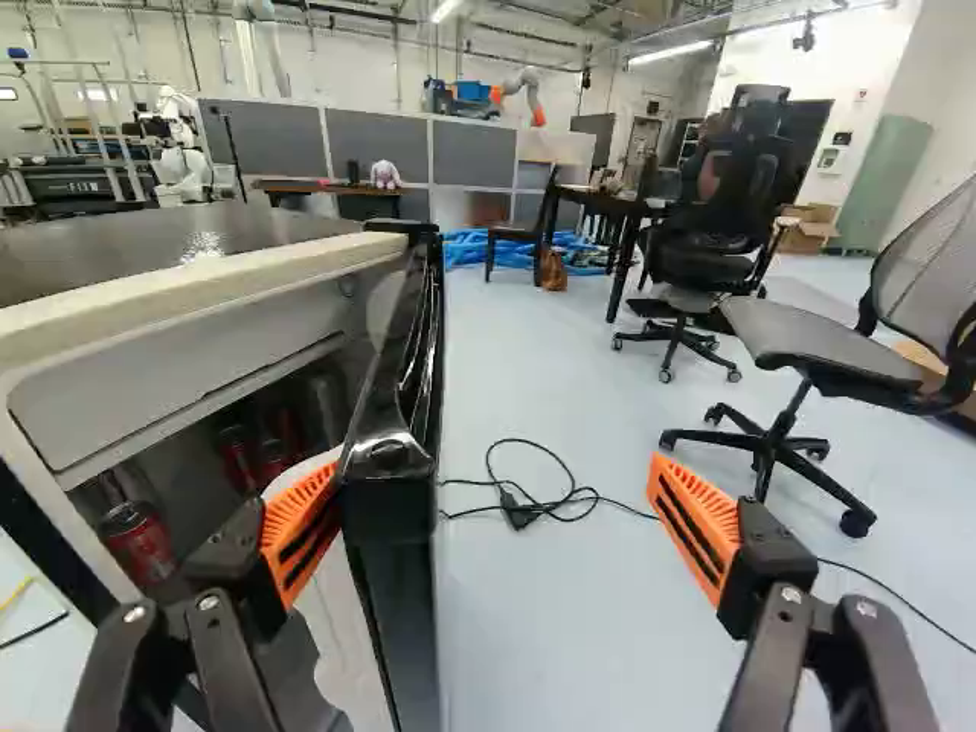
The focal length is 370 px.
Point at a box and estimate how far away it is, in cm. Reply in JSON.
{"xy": [804, 240], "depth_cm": 485.9}
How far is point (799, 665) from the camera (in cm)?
8.8
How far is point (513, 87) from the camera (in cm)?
345.1
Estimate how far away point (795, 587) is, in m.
0.106
